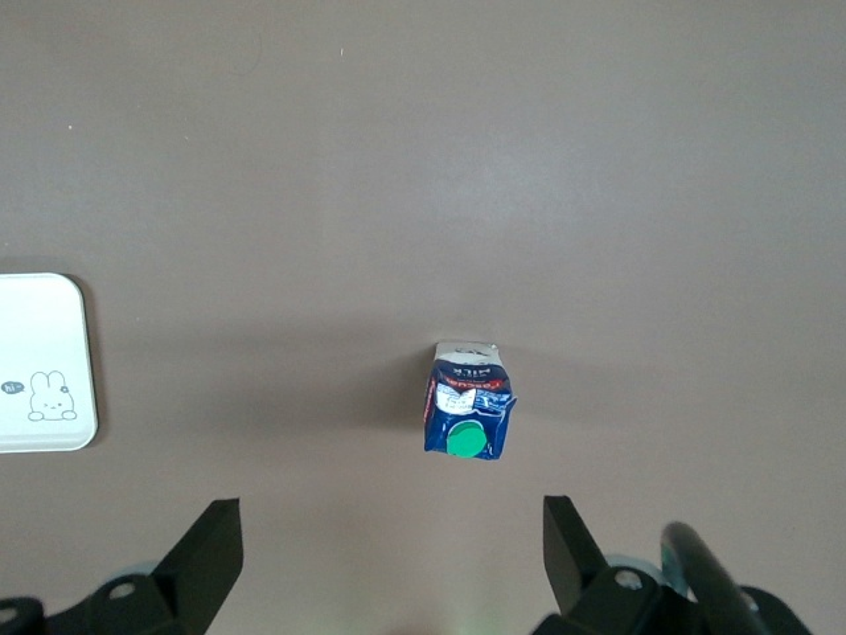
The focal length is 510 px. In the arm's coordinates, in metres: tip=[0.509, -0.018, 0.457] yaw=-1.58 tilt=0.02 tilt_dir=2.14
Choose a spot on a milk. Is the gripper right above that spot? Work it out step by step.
Milk: at (465, 416)
Going straight down, the gripper lands at: (420, 320)
Offset right in the picture ≈ 0.042 m
Offset up in the picture ≈ -0.055 m
Picture right, in the arm's axes = (cos(yaw), sin(yaw)) = (cos(-1.58), sin(-1.58)) = (-0.009, -1.000)
Picture up, in the arm's axes = (-sin(yaw), cos(yaw)) = (1.000, -0.009)
Move = offset right × picture right + offset up × picture up = 0.042 × (-0.009, -1.000) + (-0.055) × (1.000, -0.009) = (-0.055, -0.042) m
Target = tip + move = (0.509, -0.018) + (-0.055, -0.042) = (0.454, -0.060) m
Length of the move = √((-0.055)² + (-0.042)²) = 0.069 m
Lined up (within 0.02 m)? 0.069 ≥ 0.02, so no
